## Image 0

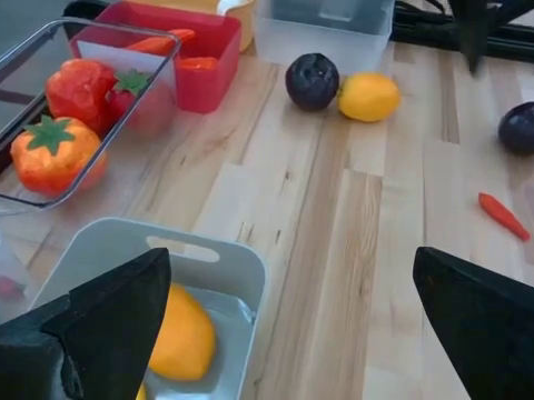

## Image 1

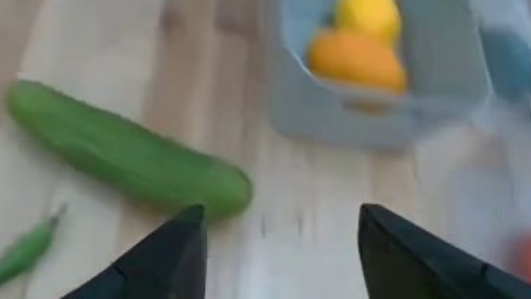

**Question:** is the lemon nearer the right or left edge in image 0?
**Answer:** right

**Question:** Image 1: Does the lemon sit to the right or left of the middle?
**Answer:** right

